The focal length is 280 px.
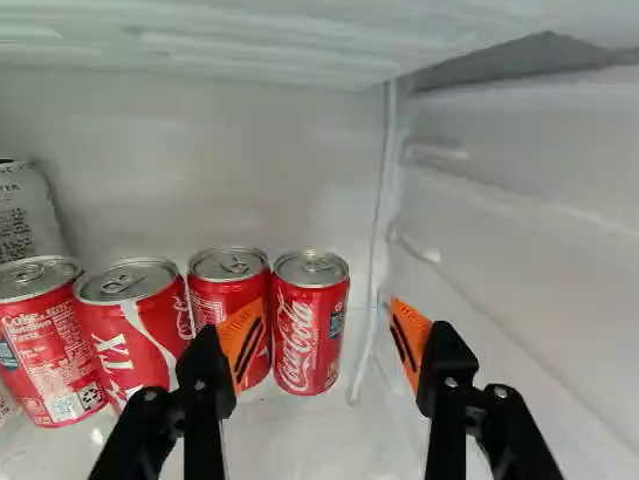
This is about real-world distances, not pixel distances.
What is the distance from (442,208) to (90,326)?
0.252 metres

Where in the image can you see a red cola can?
(311, 327)

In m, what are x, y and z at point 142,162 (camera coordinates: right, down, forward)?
(-0.152, -0.066, 0.246)

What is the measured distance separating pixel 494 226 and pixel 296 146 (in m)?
0.180

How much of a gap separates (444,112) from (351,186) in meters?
0.105

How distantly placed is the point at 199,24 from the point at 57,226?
22.9cm

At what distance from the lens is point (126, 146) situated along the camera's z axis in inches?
9.44

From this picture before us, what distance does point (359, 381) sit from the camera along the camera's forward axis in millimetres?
387

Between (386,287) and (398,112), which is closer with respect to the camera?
(398,112)

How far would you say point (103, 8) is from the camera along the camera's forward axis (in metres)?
0.093

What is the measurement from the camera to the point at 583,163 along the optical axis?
0.127 metres

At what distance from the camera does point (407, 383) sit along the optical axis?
27.9cm

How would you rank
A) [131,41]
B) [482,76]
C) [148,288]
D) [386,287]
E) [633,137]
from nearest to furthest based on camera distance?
[633,137], [131,41], [148,288], [482,76], [386,287]

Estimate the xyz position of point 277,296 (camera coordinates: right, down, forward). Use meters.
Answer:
(-0.028, 0.039, 0.189)

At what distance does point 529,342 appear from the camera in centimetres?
15.3

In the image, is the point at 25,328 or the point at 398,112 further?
the point at 398,112

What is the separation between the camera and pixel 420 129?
0.260 metres

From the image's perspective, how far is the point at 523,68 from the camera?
15.8 cm
